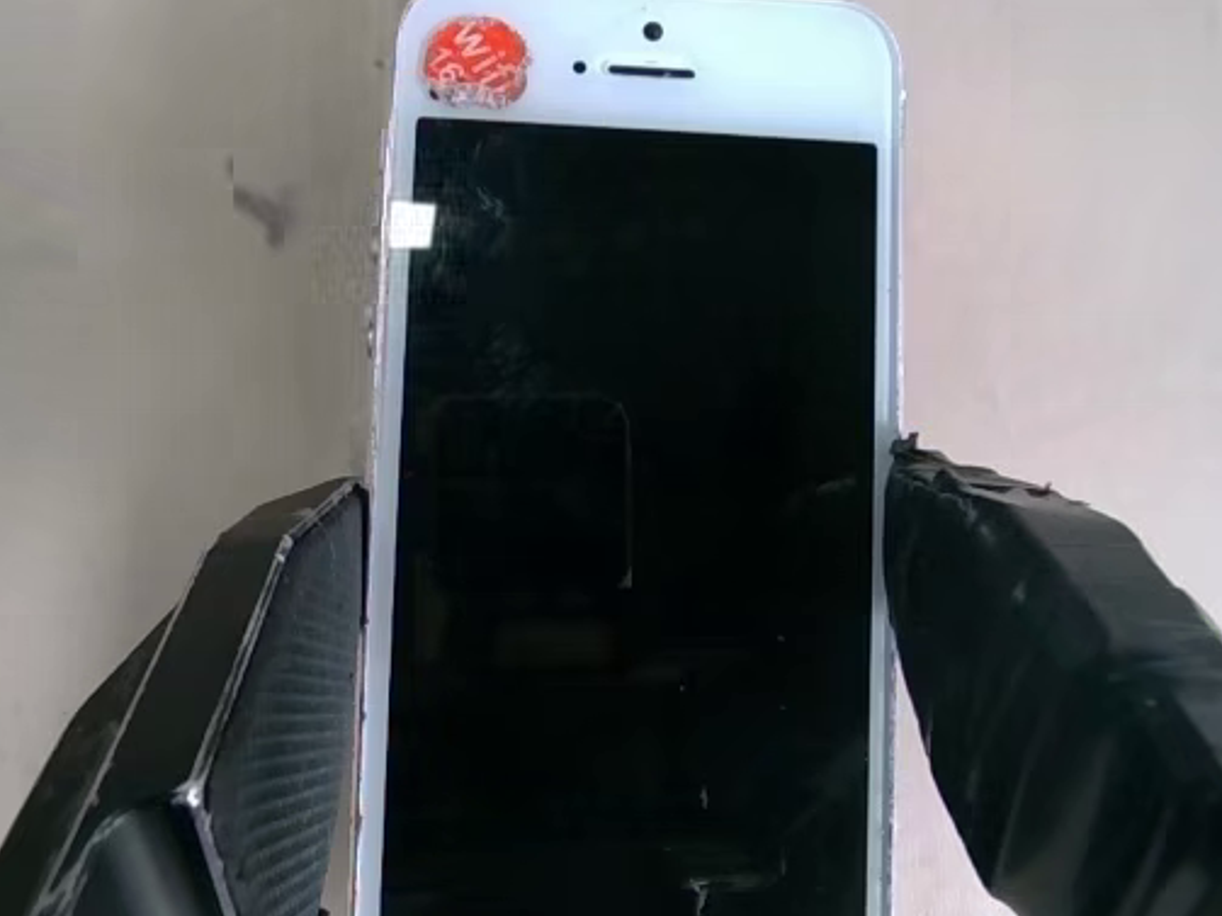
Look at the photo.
Input: Give your best guess for how wide the red sticker @ 474,52 is. Reply in plain English.
Output: It measures about 0.5 in.
Input: How far is the red sticker @ 474,52 from where the picture was taken? Reply in plain English.
Output: That's 4.0 in.
